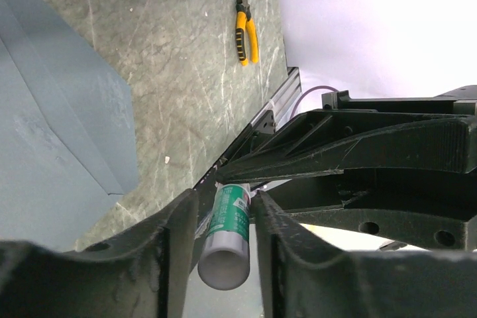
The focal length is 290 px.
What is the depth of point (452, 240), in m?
0.131
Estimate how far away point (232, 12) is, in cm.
46.8
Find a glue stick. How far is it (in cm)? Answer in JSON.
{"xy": [224, 266], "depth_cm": 10.3}
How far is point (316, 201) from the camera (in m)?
0.163
